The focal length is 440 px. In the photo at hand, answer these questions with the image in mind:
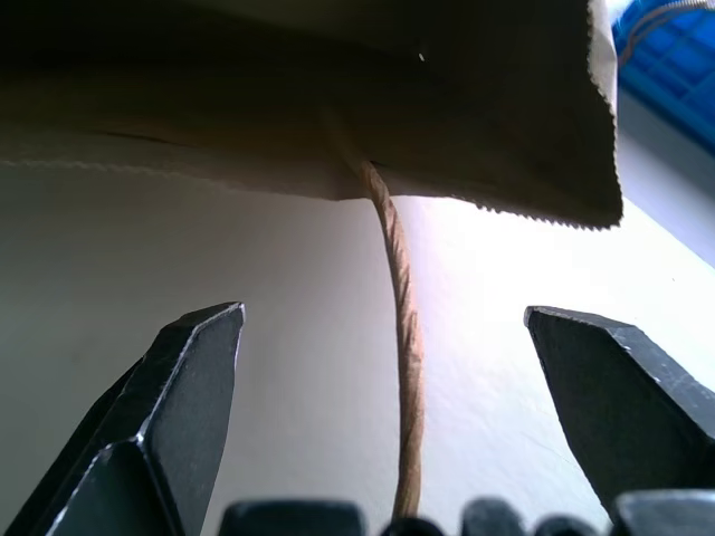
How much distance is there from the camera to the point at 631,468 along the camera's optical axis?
6.9 centimetres

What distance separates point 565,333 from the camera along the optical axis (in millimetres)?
89

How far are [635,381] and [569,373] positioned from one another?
0.066 ft

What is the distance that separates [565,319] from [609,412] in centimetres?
2.1

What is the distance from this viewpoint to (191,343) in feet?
0.240

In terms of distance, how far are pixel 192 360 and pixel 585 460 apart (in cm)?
7.3

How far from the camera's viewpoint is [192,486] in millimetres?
69

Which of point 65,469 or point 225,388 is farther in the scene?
point 225,388

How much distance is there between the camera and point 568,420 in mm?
88

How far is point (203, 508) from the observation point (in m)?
0.073

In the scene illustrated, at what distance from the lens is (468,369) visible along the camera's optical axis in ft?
0.475

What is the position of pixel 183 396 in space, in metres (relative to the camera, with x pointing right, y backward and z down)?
(-0.026, -0.067, 0.020)

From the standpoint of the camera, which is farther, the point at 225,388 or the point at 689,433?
the point at 225,388

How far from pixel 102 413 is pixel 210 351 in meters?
0.022

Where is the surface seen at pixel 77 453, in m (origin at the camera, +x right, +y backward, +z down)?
(-0.035, -0.056, 0.024)

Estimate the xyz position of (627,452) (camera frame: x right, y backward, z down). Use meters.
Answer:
(0.044, -0.070, 0.030)

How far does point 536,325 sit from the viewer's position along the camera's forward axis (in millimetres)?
102

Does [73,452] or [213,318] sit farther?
[213,318]

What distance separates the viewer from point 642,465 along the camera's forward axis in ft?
0.219

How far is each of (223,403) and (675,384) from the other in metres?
0.076
